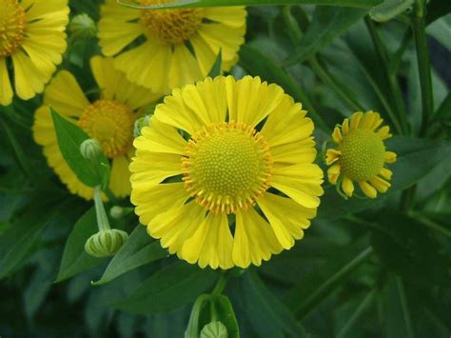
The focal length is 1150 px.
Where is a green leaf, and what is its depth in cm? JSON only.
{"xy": [168, 289], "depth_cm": 29.0}
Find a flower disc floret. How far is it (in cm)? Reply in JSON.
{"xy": [226, 167], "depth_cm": 25.5}
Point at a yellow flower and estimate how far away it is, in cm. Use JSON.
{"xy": [225, 173], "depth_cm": 25.5}
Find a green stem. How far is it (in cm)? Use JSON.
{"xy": [390, 81], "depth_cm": 31.5}
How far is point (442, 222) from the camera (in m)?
0.319
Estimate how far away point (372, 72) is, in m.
0.345
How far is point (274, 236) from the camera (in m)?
0.253
